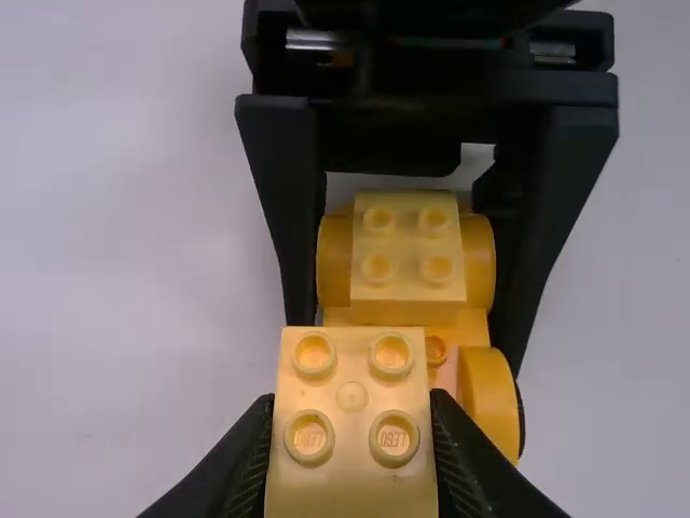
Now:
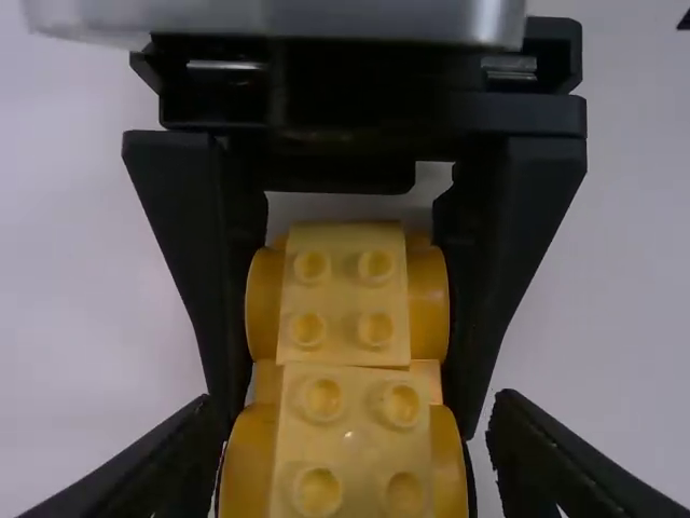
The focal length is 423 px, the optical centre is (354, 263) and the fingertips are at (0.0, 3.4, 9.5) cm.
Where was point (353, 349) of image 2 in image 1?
[416, 286]
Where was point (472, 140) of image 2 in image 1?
[520, 112]
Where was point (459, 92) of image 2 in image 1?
[511, 69]
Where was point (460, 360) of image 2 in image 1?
[507, 304]
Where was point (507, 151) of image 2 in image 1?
[550, 118]
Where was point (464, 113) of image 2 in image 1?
[515, 86]
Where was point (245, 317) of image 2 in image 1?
[316, 269]
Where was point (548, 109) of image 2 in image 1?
[586, 82]
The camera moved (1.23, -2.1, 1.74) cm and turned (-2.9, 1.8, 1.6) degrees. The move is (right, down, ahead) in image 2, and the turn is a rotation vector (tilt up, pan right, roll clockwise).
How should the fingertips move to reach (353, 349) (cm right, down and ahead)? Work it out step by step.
In image 1: (416, 286)
Lens distortion: small
Without the rotation = (416, 286) rotated by (2.9, -1.8, -1.6) degrees = (403, 263)
Parallax in y = 263 - 349 = -86 px
Pixels from centre = 263 - 263 = 0 px
Depth = (focal length * move down - pixels from centre * move ahead) / parallax = (423 * (-2.1) - 0 * 1.74) / (-86) = (-888.3 - 0) / (-86) = -888.3 / (-86) = 10.3 cm
Right of the camera = (x - centre x) * depth / focal length = (353 - 354) * 10.3 / 423 = 0.0 cm
Down from the camera = (y - centre y) * depth / focal length = (349 - 263) * 10.3 / 423 = 2.1 cm
From the fingertips = (right, down, depth) - fingertips = (0.0, 2.1, 10.3) - (0.0, 3.4, 9.5) = (0.0, -1.3, 0.8) cm
Between the fingers? maybe
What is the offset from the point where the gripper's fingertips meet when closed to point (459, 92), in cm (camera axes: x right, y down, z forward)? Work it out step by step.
In image 1: (511, 69)
Lens distortion: small
Without the rotation = (511, 69) rotated by (2.9, -1.8, -1.6) degrees = (494, 41)
Parallax in y = 41 - 92 = -51 px
Pixels from centre = 41 - 263 = -222 px
Depth = (focal length * move down - pixels from centre * move ahead) / parallax = (423 * (-2.1) - (-222) * 1.74) / (-51) = (-888.3 - (-386.28)) / (-51) = -502.02 / (-51) = 9.8 cm
Right of the camera = (x - centre x) * depth / focal length = (459 - 354) * 9.8 / 423 = 2.4 cm
Down from the camera = (y - centre y) * depth / focal length = (92 - 263) * 9.8 / 423 = -4.0 cm
From the fingertips = (right, down, depth) - fingertips = (2.4, -4.0, 9.8) - (0.0, 3.4, 9.5) = (2.4, -7.4, 0.3) cm
Between the fingers? no
